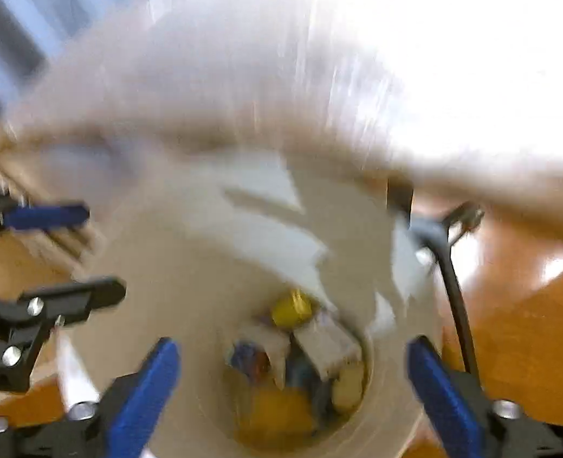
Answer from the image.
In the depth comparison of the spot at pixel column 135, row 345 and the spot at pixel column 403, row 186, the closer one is the spot at pixel column 403, row 186.
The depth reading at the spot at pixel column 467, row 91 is ten centimetres.
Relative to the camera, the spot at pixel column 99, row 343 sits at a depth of twenty-two centimetres.
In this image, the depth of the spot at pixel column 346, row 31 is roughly fourteen centimetres.
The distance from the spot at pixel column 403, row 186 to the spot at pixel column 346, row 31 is ten centimetres.
